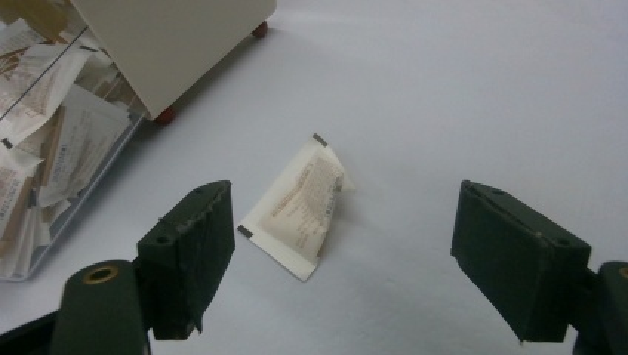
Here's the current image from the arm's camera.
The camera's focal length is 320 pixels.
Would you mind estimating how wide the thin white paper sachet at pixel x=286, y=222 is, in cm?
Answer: 5.7 cm
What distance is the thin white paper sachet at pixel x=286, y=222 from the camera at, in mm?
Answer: 166 mm
